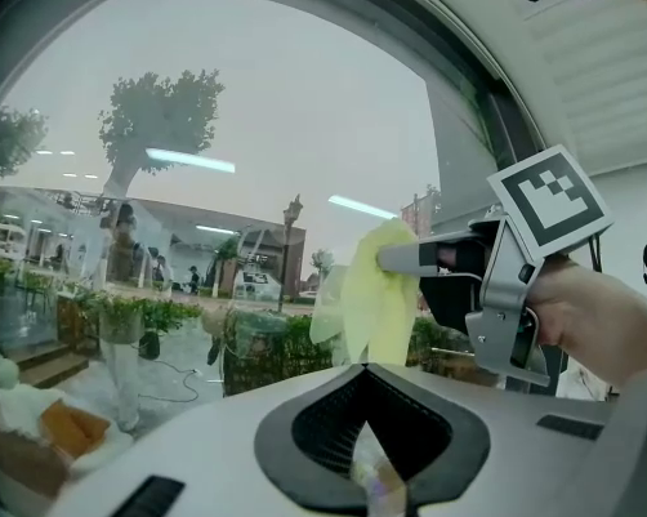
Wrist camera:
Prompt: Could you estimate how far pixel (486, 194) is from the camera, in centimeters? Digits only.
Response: 76.4

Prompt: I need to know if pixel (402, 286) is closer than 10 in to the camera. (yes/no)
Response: yes

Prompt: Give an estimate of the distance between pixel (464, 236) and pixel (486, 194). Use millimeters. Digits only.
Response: 1014

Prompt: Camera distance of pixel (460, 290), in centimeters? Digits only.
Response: 13.8

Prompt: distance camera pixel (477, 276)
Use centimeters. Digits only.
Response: 12.4

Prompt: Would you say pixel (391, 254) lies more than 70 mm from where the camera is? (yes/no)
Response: yes

